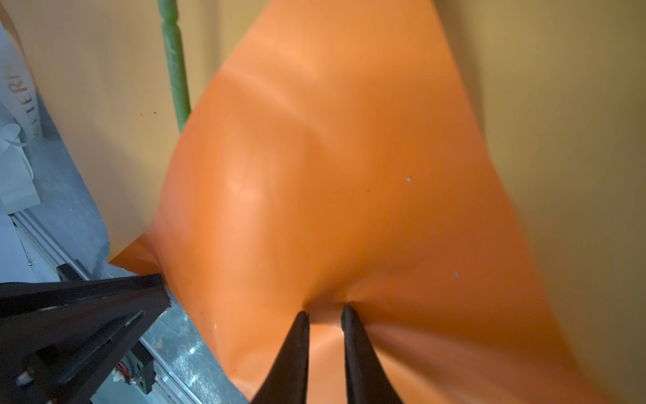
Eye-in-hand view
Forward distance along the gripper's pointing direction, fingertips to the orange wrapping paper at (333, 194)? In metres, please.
Close to 0.007 m.
